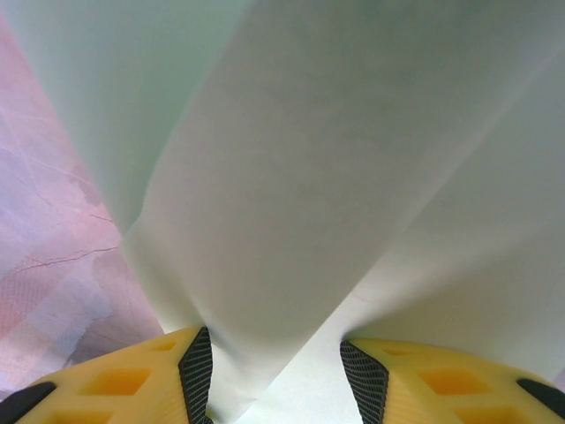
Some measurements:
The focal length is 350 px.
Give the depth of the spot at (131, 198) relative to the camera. That's 0.066 m.
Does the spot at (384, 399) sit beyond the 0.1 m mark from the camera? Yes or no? no
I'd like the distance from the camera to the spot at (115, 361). 0.071 m from the camera.
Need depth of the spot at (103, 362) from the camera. About 0.070 m.
